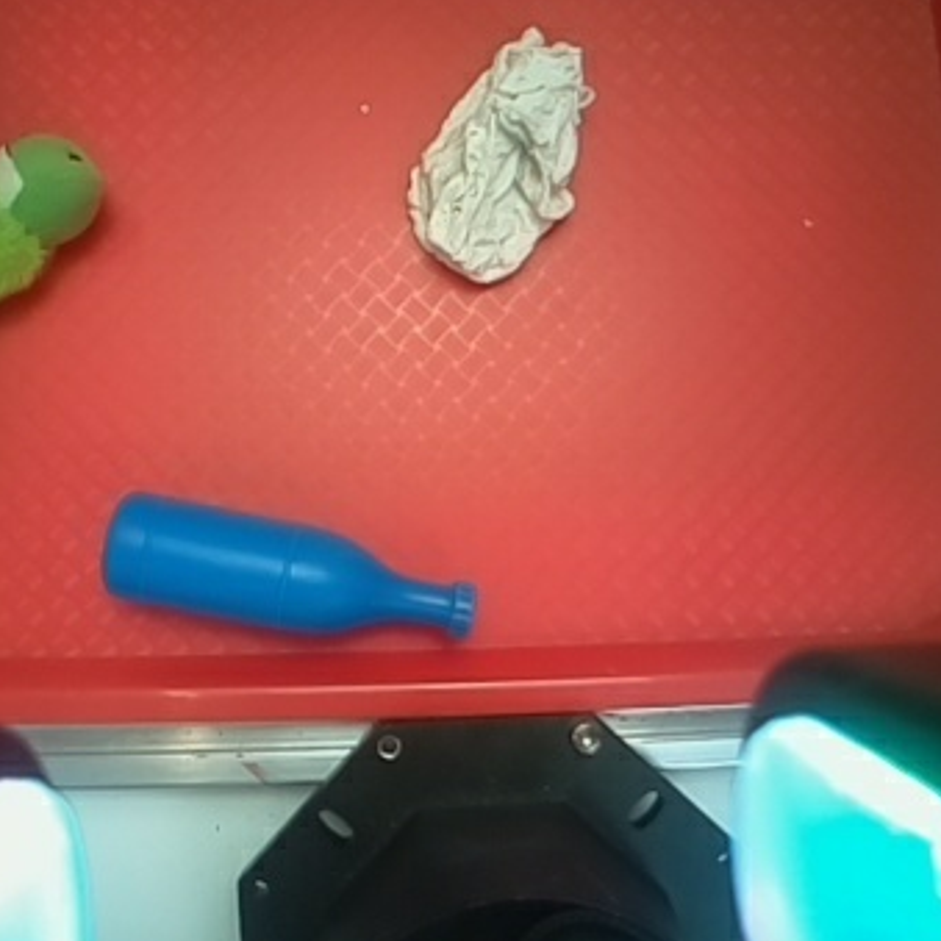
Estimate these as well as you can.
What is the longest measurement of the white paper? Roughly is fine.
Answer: ~3 inches.
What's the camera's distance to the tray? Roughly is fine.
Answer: ~12 inches.
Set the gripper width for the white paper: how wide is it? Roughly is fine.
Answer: ~2 inches.
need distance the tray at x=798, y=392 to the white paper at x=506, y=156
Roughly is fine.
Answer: ~5 inches.
